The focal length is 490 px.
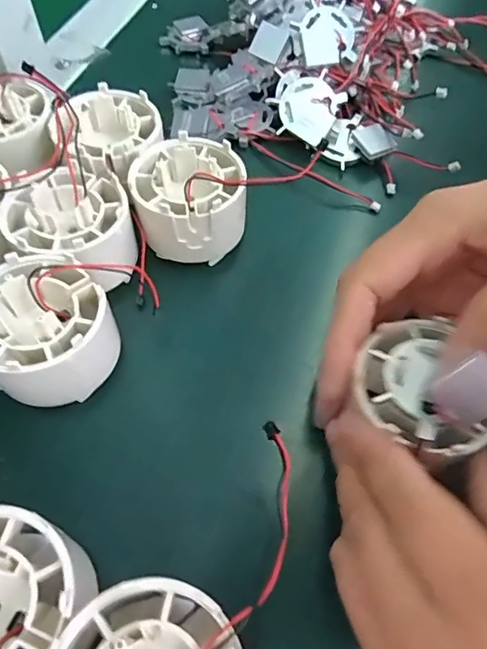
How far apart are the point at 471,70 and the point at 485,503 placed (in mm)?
319

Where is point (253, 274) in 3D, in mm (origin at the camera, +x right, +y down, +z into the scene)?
(5, -25, 252)

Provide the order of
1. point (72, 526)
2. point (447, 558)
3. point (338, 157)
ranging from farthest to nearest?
point (338, 157) > point (72, 526) > point (447, 558)

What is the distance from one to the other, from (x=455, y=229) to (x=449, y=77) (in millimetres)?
240

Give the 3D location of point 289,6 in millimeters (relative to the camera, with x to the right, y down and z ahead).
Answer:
(30, -197, 313)

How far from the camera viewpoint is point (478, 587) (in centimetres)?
10.9

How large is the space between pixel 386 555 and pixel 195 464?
107 mm

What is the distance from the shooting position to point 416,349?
0.555 ft

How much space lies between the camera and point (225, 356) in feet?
0.786

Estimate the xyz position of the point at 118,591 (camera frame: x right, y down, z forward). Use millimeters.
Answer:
(-34, 73, 131)

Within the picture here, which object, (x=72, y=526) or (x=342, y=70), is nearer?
(x=72, y=526)

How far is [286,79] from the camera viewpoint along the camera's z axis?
29.5 cm

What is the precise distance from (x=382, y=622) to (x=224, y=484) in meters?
0.103

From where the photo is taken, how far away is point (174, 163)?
23.3 cm

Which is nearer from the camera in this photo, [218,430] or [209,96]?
[218,430]

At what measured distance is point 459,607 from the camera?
0.107 metres

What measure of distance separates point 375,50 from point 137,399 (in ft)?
0.877

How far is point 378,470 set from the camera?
142mm

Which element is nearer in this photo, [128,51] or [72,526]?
[72,526]

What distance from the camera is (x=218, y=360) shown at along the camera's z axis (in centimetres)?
23.8

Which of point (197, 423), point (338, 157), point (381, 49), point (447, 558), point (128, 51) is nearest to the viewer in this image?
point (447, 558)

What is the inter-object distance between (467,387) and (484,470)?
29 millimetres

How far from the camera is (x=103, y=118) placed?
0.841 ft
